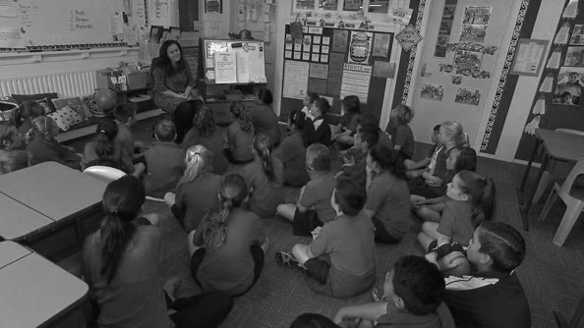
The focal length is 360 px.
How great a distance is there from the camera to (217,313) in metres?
1.74

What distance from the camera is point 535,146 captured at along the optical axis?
11.6 feet

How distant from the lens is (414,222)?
3085mm

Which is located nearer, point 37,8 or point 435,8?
point 37,8

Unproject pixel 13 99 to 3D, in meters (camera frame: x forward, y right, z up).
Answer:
(3.45, -2.76, 0.64)

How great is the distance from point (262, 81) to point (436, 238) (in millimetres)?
3491

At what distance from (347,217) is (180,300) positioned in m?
0.96

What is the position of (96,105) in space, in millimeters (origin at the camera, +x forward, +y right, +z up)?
(4169, -2319, 695)

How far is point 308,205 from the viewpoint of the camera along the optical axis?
255cm

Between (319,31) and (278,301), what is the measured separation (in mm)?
4008

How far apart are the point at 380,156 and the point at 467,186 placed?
0.57 metres

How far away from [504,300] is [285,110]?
462 cm

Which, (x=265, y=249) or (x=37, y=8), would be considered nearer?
(x=265, y=249)

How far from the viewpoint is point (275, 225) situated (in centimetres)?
285

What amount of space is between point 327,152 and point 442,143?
4.05 ft

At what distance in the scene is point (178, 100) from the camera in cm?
425

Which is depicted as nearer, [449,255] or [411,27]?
[449,255]

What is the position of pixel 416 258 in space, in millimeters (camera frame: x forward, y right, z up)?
(1322, 456, -348)

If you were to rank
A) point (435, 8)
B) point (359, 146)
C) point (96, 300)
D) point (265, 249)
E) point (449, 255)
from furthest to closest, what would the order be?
point (435, 8)
point (359, 146)
point (265, 249)
point (449, 255)
point (96, 300)

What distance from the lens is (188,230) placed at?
244 cm

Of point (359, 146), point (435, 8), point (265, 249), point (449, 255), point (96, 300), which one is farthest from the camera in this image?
point (435, 8)

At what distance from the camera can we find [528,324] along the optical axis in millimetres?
1350

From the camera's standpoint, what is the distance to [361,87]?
5.08 metres
